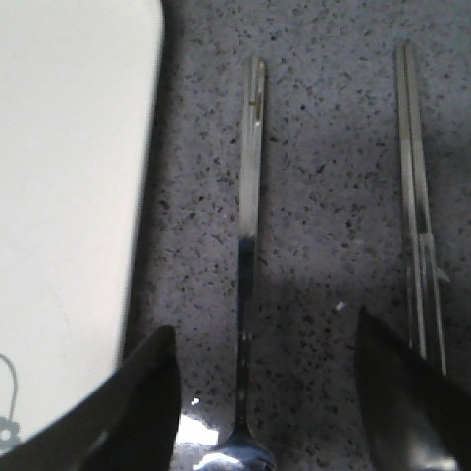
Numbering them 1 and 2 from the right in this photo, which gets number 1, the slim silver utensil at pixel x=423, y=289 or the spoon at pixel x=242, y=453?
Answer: the slim silver utensil
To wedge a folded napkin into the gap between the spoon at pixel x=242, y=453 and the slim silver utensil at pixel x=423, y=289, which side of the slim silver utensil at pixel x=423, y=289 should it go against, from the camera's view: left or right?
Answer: left
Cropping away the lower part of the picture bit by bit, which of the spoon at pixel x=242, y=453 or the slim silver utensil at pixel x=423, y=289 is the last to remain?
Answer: the slim silver utensil
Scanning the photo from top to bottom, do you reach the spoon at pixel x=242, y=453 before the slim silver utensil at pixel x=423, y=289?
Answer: no
